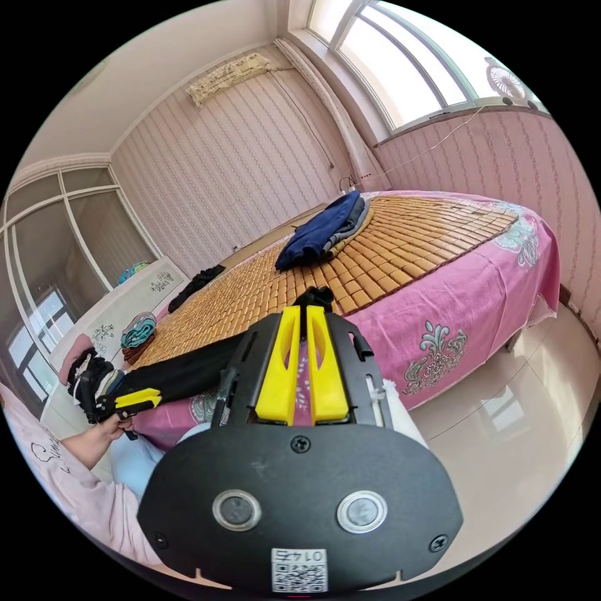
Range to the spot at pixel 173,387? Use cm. 31.0
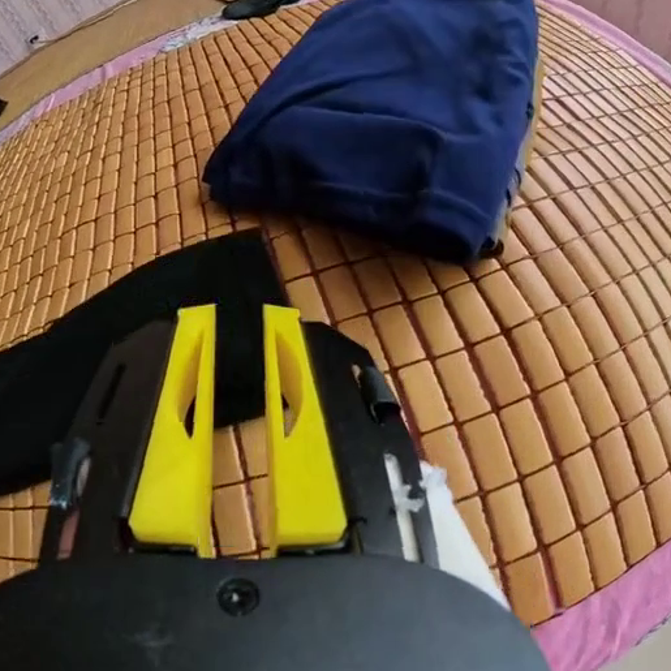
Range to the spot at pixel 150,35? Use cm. 58.7
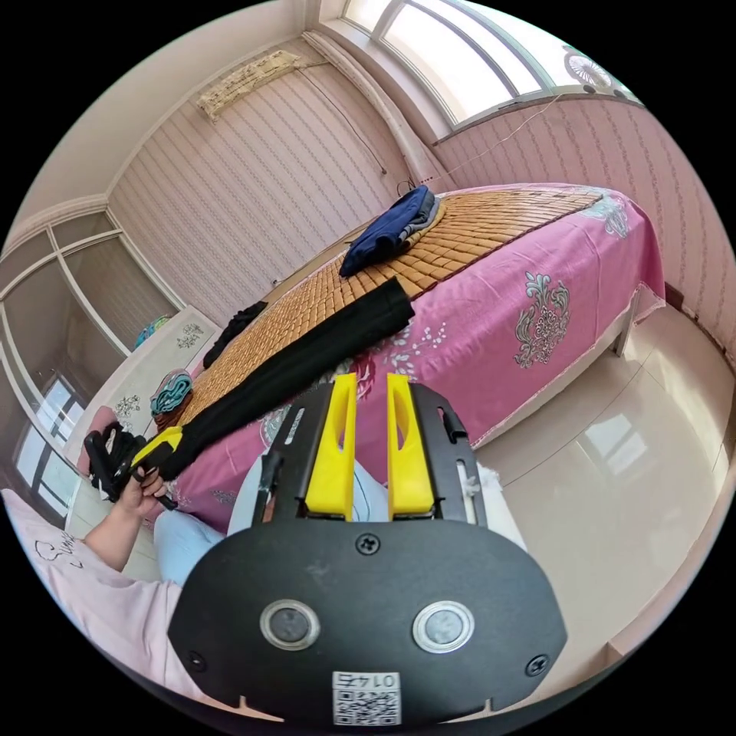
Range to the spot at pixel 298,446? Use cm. 7.5
